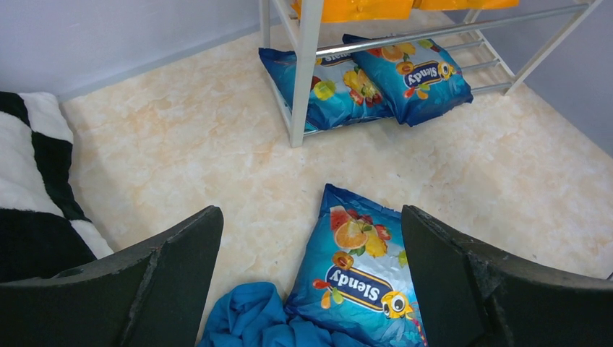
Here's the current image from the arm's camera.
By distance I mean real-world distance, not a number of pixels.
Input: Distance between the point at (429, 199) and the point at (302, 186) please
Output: 20.3 centimetres
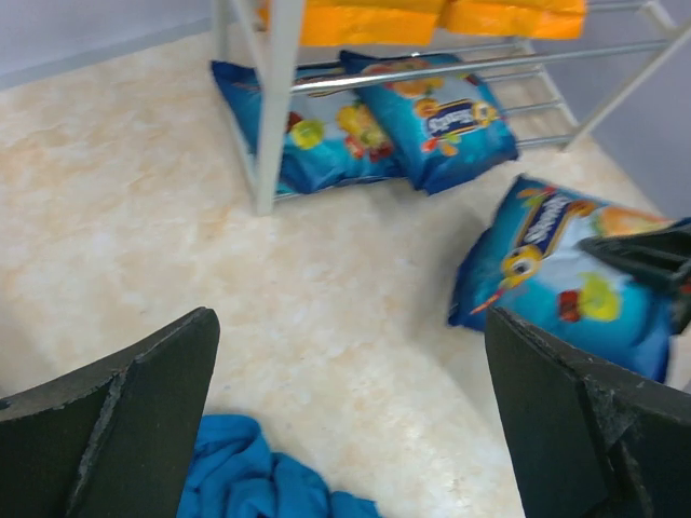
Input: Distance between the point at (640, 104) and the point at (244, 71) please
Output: 57.1 centimetres
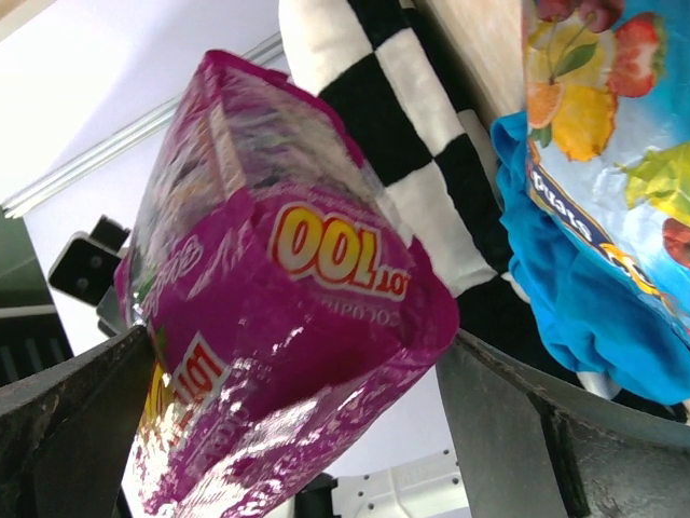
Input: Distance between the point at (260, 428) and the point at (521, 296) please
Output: 38.9 centimetres
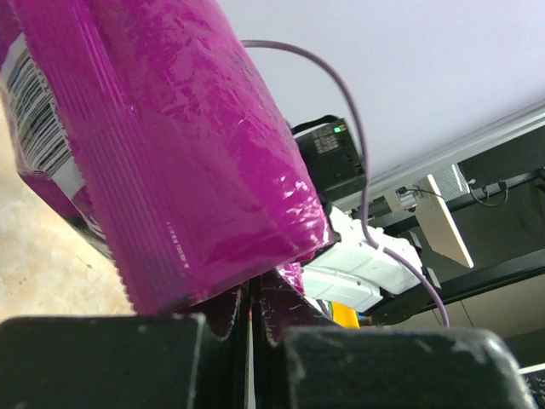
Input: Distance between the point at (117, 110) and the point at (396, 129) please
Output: 70.2 centimetres
